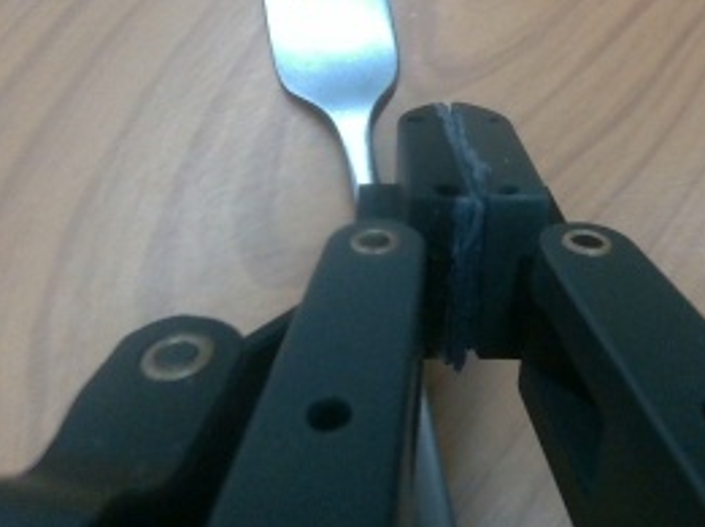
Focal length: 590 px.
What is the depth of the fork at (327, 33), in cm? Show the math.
Real size: about 2.4 cm
Opposite edges: (270, 44), (392, 21)
Apparent size = sqrt((392 - 270)^2 + (44 - 21)^2) = 124 px
Depth = focal length * real size / apparent size = 590 * 2.4 / 124 = 11.4 cm
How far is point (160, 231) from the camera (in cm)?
10.3
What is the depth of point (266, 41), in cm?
11.2
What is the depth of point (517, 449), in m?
0.107
